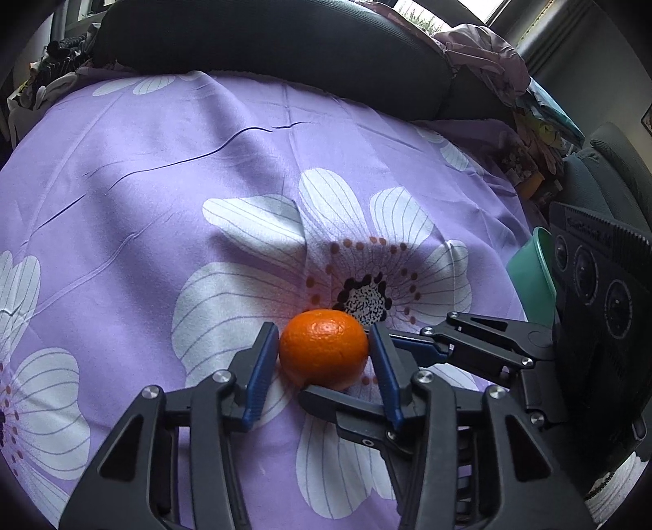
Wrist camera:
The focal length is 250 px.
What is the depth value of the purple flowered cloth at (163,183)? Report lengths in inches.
Looks like 5.6in.
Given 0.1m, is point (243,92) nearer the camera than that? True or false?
False
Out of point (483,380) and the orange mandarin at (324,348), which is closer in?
The orange mandarin at (324,348) is closer to the camera.
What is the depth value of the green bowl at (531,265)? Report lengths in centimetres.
21.0cm, roughly.
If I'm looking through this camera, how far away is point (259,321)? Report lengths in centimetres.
The camera is 12.5cm from point (259,321).
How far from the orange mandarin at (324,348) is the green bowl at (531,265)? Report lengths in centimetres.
I get 25.5cm.
